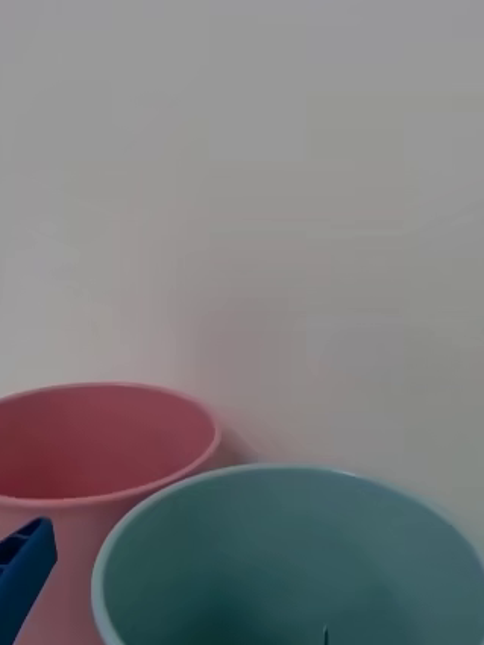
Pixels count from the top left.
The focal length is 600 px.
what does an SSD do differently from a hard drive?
An SSD stores data in flash memory with no moving parts, while a hard drive uses spinning magnetic disks.

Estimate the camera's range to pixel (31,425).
Depth: 16.8 inches.

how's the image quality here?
It's dim and a bit soft, with blocky compression smearing on the pale background.

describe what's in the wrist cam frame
Two round open-topped containers, one pink and one teal, sit in front of a plain pale surface, with a dark blue part poking in at the lower left.

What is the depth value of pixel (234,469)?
It's roughly 12.6 inches from the lens.

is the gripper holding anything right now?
No held object is visible in the frame.

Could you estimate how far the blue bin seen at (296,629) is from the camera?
Roughly 13.0 inches from the viewpoint.

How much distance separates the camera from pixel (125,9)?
Estimated at 16.5 inches.

